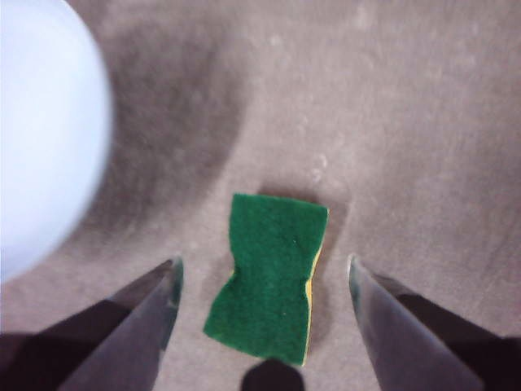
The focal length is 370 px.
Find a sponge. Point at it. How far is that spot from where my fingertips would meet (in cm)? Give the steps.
Where the fingertips would meet: at (266, 265), depth ≈ 13.4 cm
Sponge: at (259, 317), depth ≈ 23.3 cm
Ahead = object depth − fingertip depth = 23.3 − 13.4 = 9.9 cm
Right of the fingertips ≈ -0.5 cm
Down from the fingertips ≈ 5.2 cm
Distance = √(ahead² + right² + down²) = √(9.9² + (-0.5)² + 5.2²) = 11.2 cm
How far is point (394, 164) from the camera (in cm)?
27.3
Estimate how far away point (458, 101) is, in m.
0.274
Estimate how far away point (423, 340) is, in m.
0.084
